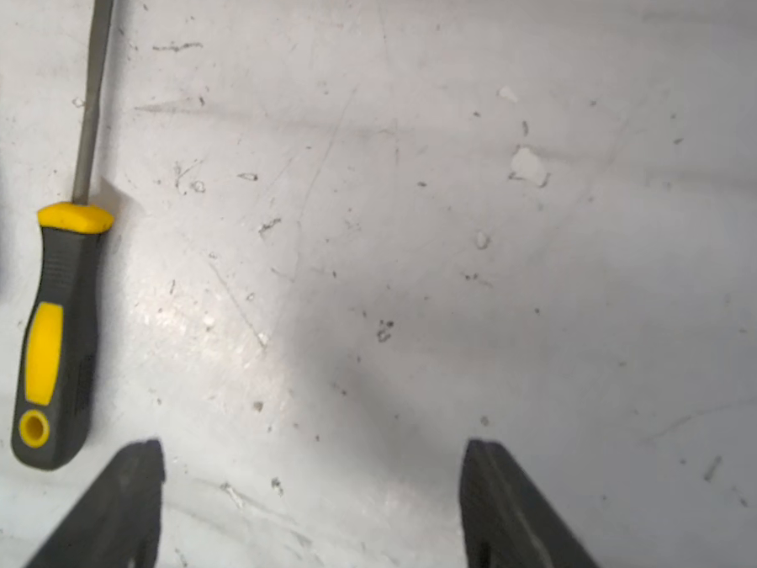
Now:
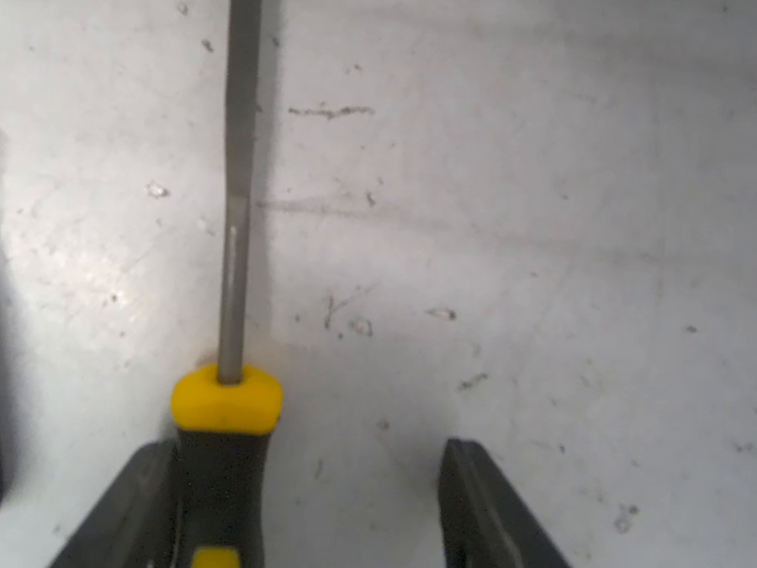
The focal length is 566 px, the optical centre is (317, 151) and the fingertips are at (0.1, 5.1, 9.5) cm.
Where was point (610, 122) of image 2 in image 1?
[353, 40]
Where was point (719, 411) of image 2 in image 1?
[449, 247]
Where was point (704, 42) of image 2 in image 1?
out of view
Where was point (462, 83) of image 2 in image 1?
[255, 22]
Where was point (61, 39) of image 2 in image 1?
[31, 16]
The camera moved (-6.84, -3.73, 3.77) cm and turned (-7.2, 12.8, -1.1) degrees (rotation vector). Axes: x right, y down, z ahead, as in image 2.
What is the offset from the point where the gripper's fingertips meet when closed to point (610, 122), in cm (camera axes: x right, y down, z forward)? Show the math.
Same point in image 1: (353, 40)
Lens distortion: small
Corrected for the turn = (353, 40) rotated by (7.2, -12.8, 1.1) degrees = (228, -39)
Shift in x = 228 - 610 = -382 px
Pixels from centre = 228 - 317 = -89 px
Depth = (focal length * move right - pixels from centre * move ahead) / shift = (566 * (-6.84) - (-89) * 3.77) / (-382) = (-3871.44 - (-335.53)) / (-382) = -3535.91 / (-382) = 9.3 cm
Right of the camera = (x - centre x) * depth / focal length = (610 - 317) * 9.3 / 566 = 4.8 cm
Down from the camera = (y - centre y) * depth / focal length = (122 - 151) * 9.3 / 566 = -0.5 cm
From the fingertips = (right, down, depth) - fingertips = (4.8, -0.5, 9.3) - (0.1, 5.1, 9.5) = (4.7, -5.6, -0.2) cm
Would the fingertips close on that exact spot? no
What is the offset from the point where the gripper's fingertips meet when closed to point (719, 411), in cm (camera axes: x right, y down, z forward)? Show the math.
Same point in image 1: (449, 247)
Lens distortion: small
Corrected for the turn = (449, 247) rotated by (7.2, -12.8, 1.1) degrees = (318, 174)
Shift in x = 318 - 719 = -401 px
Pixels from centre = 318 - 317 = 1 px
Depth = (focal length * move right - pixels from centre * move ahead) / shift = (566 * (-6.84) - 1 * 3.77) / (-401) = (-3871.44 - 3.77) / (-401) = -3875.21 / (-401) = 9.7 cm
Right of the camera: about 6.9 cm
Down from the camera: about 4.1 cm
From the fingertips = (right, down, depth) - fingertips = (6.9, 4.1, 9.7) - (0.1, 5.1, 9.5) = (6.8, -1.0, 0.2) cm
Would the fingertips close on that exact spot? no
